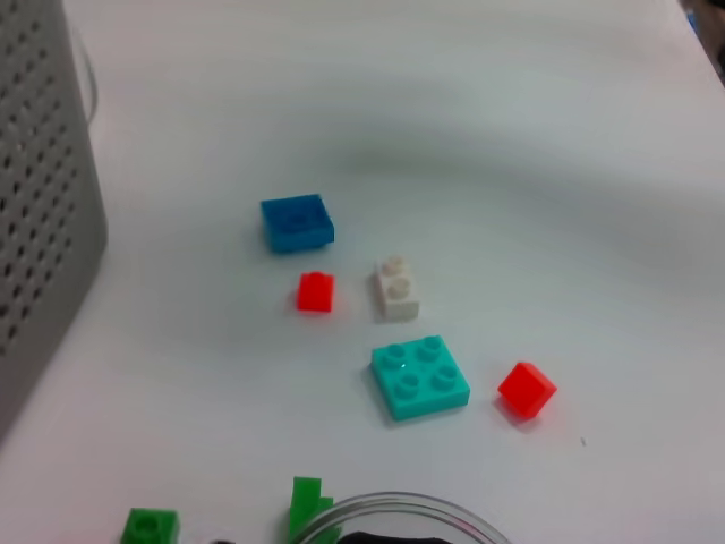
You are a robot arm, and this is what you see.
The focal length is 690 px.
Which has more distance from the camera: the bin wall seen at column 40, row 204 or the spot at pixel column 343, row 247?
the spot at pixel column 343, row 247
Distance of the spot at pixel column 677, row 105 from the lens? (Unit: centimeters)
47.8 centimeters
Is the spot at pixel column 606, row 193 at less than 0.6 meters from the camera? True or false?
true
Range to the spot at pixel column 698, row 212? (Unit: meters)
0.383 meters
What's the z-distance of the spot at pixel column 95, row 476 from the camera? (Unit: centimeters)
25.0 centimeters
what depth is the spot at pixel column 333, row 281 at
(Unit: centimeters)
33.2 centimeters
